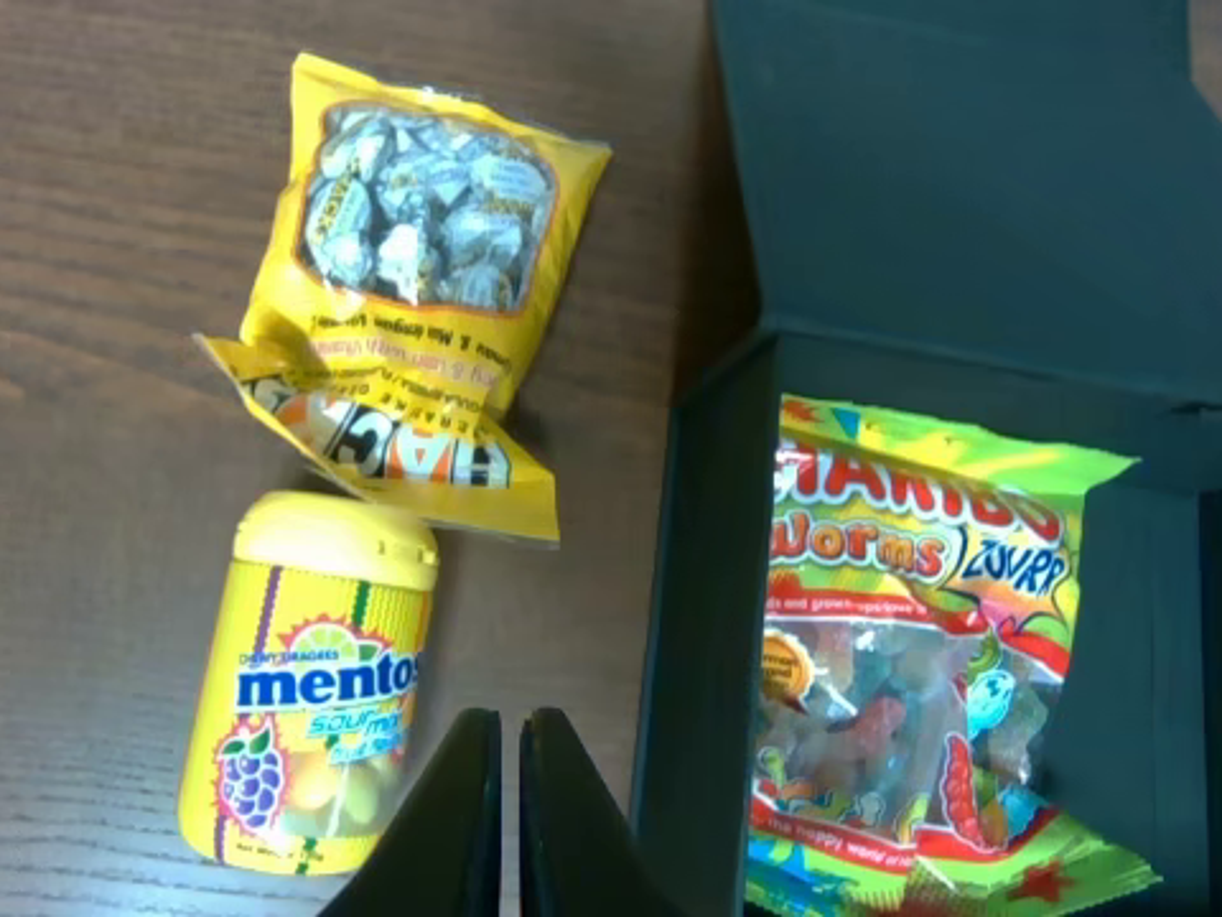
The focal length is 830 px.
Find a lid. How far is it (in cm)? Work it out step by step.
Pixel: (337, 536)
Edges: (244, 520), (437, 553)
Size in the image = sqrt((437 - 244)^2 + (553 - 520)^2) = 196 px
Actual size ≈ 5.2 cm
Distance from the camera = focal length * actual size / size in the image = 830 * 5.2 / 196 = 22.0 cm
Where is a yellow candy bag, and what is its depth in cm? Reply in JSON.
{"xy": [434, 202], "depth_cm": 25.6}
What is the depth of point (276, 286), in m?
0.253
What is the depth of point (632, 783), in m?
0.263
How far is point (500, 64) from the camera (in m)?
0.303
